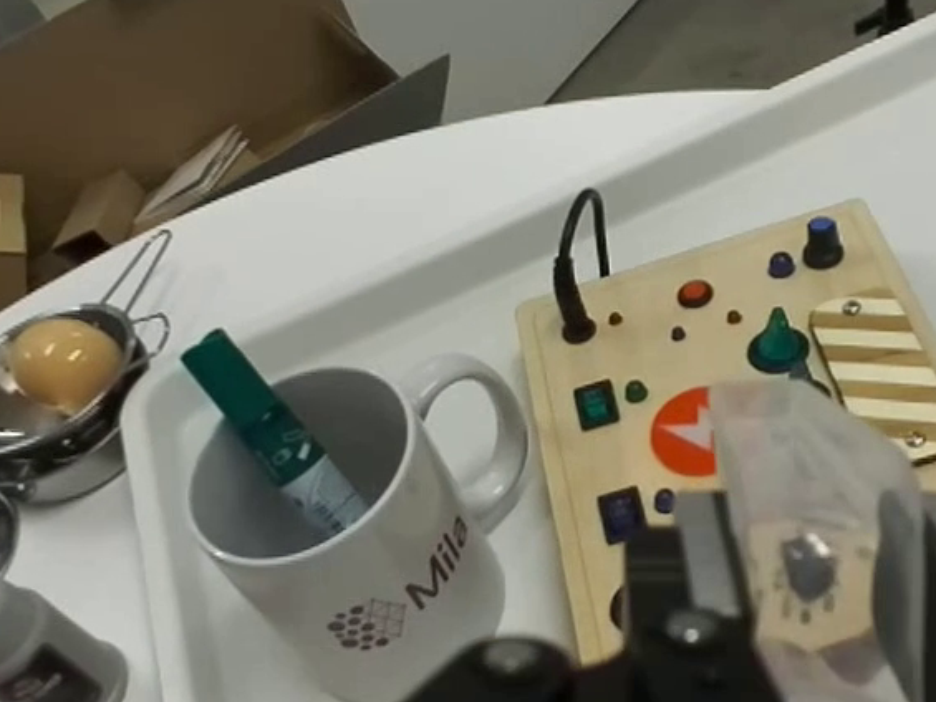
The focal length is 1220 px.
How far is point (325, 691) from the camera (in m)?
0.460
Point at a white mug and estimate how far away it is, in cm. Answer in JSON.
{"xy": [378, 595], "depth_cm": 38.7}
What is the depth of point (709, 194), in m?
0.573
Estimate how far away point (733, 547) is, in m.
0.151
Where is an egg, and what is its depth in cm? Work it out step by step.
Position in the image: (62, 351)
Endpoints: (28, 395), (95, 328)
Apparent span = √((95 − 28)² + (395 − 328)²) = 95 px
True span ≈ 4.3 cm
Distance from the camera = focal length × true span / apparent span = 1220 × 4.3 / 95 = 55.2 cm
